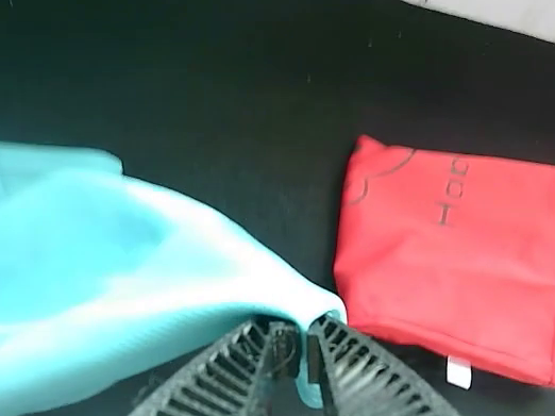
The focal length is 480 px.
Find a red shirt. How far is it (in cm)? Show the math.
Position in the image: (468, 264)
Edge pixels: (451, 382), (478, 155)
Size in pixels = √((478 − 451)² + (382 − 155)²) = 229 px
Physical size ≈ 14.6 cm
Depth = focal length × physical size ÷ size in pixels = 480 × 14.6 ÷ 229 = 30.6 cm
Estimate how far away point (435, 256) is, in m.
0.288
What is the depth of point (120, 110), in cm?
31.2
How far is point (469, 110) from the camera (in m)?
0.374
